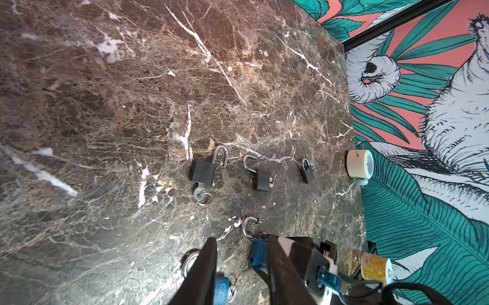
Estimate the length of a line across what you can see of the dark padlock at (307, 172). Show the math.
True size ≈ 5.0 cm
Edge pixels: (307, 183), (308, 160)
Apparent size = sqrt((308 - 307)^2 + (183 - 160)^2) = 23 px
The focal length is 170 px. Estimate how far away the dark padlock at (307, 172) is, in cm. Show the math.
Distance from the camera = focal length * true size / apparent size = 170 * 5.0 / 23 = 37.0 cm
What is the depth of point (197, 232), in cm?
22.3
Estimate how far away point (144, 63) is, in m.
0.202
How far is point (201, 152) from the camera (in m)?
0.238
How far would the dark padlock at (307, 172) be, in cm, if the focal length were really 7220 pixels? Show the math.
Distance from the camera = focal length * true size / apparent size = 7220 * 5.0 / 23 = 1569.6 cm
